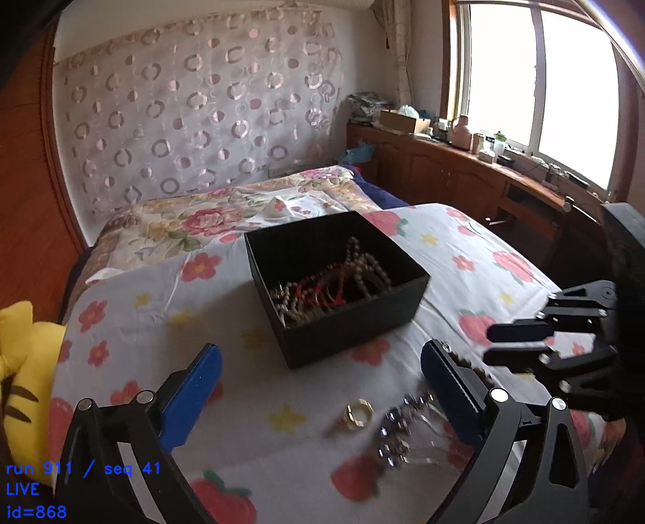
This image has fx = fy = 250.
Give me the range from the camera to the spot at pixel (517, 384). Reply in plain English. Around 6.3 in.
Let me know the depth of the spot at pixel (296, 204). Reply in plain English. It's 41.0 in away.
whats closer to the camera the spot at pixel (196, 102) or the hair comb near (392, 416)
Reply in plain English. The hair comb near (392, 416) is closest.
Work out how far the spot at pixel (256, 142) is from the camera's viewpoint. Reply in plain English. About 68.3 in from the camera.
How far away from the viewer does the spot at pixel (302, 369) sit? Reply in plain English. It's roughly 7.4 in from the lens.
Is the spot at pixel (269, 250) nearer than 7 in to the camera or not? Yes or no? no
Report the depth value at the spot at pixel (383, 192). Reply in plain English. About 45.8 in from the camera.
